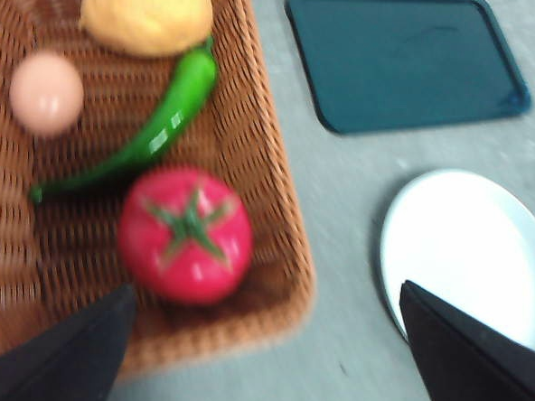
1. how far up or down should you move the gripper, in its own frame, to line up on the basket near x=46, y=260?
down: 6.1 centimeters
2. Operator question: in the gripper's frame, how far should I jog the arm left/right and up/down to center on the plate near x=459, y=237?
right: 17.4 centimeters; down: 9.8 centimeters
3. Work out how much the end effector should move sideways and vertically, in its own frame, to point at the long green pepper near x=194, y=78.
left: 5.6 centimeters; up: 4.6 centimeters
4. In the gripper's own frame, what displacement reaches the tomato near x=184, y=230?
left: 4.8 centimeters; down: 2.7 centimeters; forward: 10.2 centimeters
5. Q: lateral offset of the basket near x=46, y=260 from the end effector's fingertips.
left: 14.4 centimeters
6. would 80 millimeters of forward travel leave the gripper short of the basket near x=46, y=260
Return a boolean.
true
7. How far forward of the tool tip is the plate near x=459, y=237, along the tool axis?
23.6 centimeters
